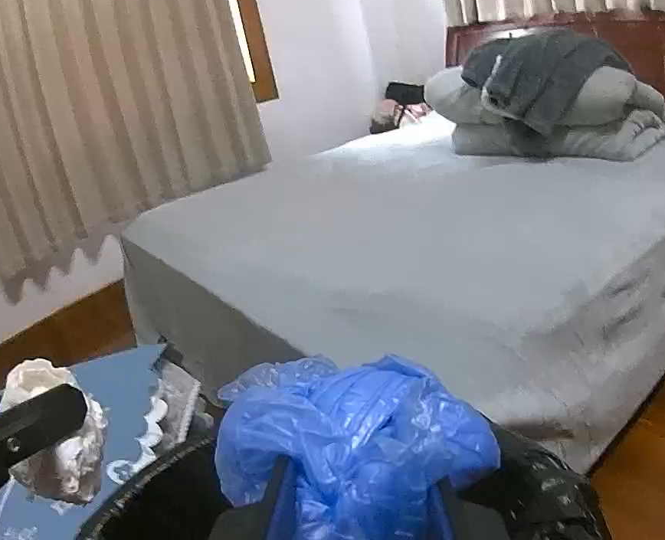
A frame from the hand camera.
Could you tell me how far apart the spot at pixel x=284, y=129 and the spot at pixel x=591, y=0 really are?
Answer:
1805 millimetres or so.
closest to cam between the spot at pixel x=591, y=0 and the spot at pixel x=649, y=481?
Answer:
Closer: the spot at pixel x=649, y=481
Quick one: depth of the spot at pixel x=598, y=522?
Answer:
Its depth is about 183 millimetres.
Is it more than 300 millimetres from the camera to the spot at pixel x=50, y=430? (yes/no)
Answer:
no
